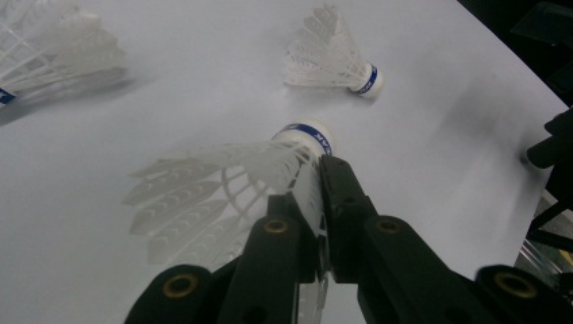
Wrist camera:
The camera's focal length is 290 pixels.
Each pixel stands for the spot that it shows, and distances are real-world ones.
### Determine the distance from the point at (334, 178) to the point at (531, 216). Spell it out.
Twenty-eight centimetres.

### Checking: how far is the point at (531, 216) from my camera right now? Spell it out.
Twenty-seven centimetres.

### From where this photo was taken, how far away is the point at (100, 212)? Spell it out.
Fifteen centimetres.

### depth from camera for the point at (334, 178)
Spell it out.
Nine centimetres.

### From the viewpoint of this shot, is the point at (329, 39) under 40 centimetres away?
Yes.

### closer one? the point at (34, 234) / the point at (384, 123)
The point at (34, 234).

